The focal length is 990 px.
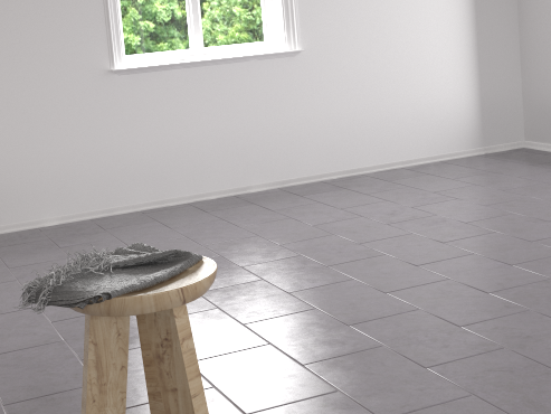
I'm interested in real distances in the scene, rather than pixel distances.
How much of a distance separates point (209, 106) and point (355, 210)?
1.21 meters

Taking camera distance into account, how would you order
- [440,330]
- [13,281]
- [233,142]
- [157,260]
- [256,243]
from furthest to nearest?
[233,142] > [256,243] > [13,281] > [440,330] > [157,260]

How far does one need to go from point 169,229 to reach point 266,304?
157 cm

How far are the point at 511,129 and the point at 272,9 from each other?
1962 mm

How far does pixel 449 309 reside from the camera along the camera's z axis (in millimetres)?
3683

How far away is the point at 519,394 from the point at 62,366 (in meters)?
1.52

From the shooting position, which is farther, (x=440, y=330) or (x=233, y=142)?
(x=233, y=142)

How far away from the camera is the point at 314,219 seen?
5.32 metres

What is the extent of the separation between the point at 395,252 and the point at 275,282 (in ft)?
2.09

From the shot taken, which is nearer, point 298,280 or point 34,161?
point 298,280

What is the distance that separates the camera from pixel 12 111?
18.2ft

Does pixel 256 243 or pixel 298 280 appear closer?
pixel 298 280

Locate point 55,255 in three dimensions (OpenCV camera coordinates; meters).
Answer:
(-1.11, 0.24, 5.01)

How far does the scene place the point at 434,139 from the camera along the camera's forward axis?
6.75m

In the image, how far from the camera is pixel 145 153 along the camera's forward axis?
19.4ft

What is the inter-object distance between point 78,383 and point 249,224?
7.22 feet

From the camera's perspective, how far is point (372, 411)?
113 inches

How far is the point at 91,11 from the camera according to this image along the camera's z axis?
5.65 m

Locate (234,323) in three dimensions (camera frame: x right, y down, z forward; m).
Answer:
(-0.15, 0.43, 3.72)

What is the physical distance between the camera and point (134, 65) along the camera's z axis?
19.6 feet

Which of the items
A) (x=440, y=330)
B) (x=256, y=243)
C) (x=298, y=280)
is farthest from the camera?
(x=256, y=243)

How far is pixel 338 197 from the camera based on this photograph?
5859 mm

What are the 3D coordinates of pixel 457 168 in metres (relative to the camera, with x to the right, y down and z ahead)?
(1.18, -0.25, 6.47)
